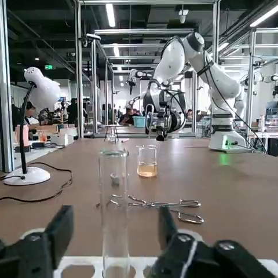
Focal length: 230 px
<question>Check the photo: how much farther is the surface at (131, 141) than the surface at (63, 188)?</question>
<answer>Around 1169 mm.</answer>
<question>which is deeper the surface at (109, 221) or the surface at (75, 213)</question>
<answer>The surface at (75, 213).</answer>
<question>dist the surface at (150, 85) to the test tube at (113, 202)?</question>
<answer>Around 966 mm.</answer>
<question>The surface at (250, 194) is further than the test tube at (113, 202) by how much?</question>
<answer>Around 429 mm.</answer>
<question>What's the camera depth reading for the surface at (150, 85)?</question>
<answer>Around 1069 mm.</answer>
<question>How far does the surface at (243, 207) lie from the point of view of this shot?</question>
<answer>Around 501 mm.</answer>
